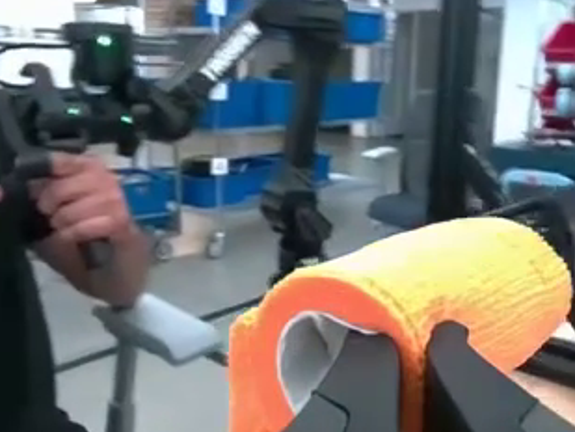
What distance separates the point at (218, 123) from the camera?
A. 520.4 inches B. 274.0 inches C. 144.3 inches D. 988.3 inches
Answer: C. 144.3 inches
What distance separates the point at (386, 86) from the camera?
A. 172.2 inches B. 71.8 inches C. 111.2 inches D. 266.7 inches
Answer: A. 172.2 inches
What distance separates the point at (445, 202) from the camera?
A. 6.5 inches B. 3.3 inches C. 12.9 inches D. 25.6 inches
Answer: D. 25.6 inches
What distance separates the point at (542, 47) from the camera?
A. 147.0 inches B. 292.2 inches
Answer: A. 147.0 inches
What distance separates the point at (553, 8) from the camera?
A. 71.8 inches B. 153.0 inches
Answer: B. 153.0 inches
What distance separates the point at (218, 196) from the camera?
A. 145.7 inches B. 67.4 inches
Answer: A. 145.7 inches
